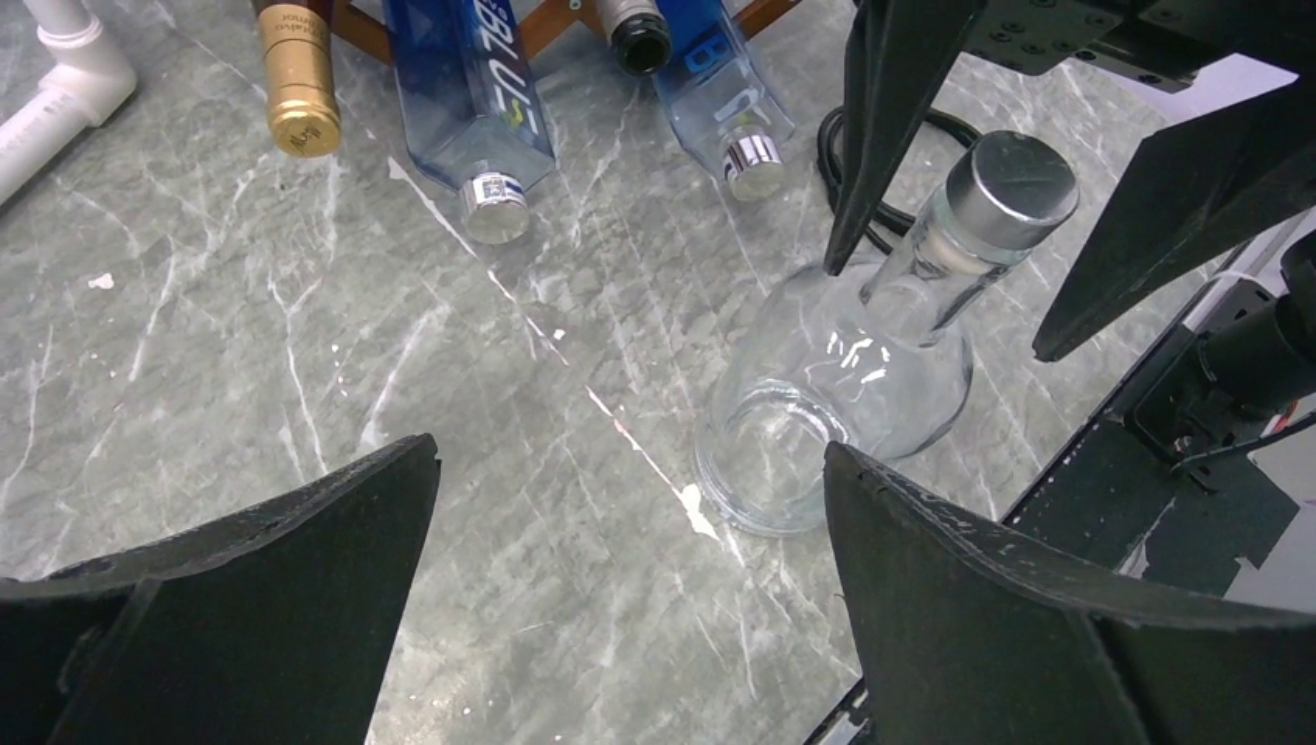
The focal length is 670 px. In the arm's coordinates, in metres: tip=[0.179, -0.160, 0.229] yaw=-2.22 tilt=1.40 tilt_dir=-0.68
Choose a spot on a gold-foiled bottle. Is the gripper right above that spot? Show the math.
Gold-foiled bottle: at (298, 104)
Spot straight below the gripper: (574, 620)
Offset right in the picture: about -0.137 m
Offset up in the picture: about 0.179 m
Picture right, in the arm's axes = (cos(yaw), sin(yaw)) = (cos(-2.22), sin(-2.22)) = (-0.605, -0.797)
Picture up, in the arm's axes = (-sin(yaw), cos(yaw)) = (0.797, -0.605)
Move = offset right * picture right + offset up * picture up = -0.137 * (-0.605, -0.797) + 0.179 * (0.797, -0.605) = (0.226, 0.001) m
Target = tip + move = (0.179, -0.160) + (0.226, 0.001) = (0.405, -0.159) m
Length of the move = sqrt(0.226^2 + 0.001^2) = 0.226 m
Lined up (within 0.02 m)? 0.226 >= 0.02, so no
